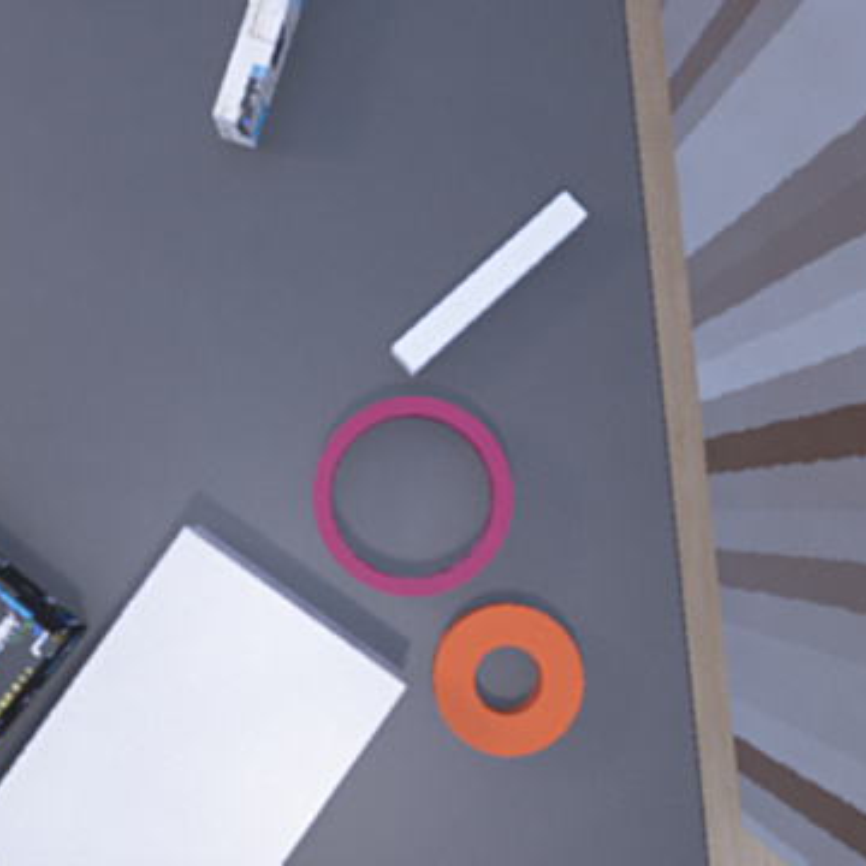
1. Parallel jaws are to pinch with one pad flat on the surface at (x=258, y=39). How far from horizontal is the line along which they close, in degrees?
89
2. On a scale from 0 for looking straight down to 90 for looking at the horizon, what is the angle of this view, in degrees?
5
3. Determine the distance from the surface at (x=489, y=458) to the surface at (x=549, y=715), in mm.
121
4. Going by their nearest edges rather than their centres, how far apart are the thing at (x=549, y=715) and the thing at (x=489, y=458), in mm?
15
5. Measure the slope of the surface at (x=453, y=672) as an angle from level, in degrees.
0
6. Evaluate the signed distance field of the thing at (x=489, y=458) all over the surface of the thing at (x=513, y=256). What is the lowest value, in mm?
12
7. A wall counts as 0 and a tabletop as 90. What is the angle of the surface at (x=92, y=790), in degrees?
90
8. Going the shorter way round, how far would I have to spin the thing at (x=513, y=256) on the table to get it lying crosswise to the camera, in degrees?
42
